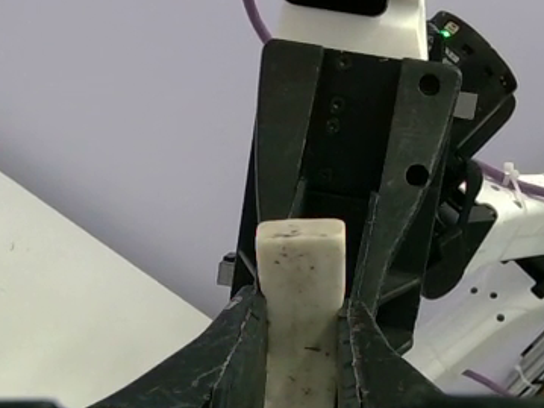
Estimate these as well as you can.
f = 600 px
Between the spot at (6, 247) and the spot at (241, 372), the one more in the foreground is the spot at (241, 372).
Taking depth into account, the spot at (414, 205) and the spot at (241, 372) are 11.2 cm apart.
Between the spot at (8, 122) and the spot at (414, 205), the more distant from the lens is the spot at (8, 122).
Checking the spot at (315, 351) against the spot at (200, 188), the farther from the camera turns out to be the spot at (200, 188).
The distance from the camera to the spot at (493, 149) is 71.3 cm.
A straight line from the spot at (8, 122) to the spot at (6, 247) would be 22.9 cm long.
From the spot at (200, 188) to the spot at (315, 351) it is 72.7 cm.
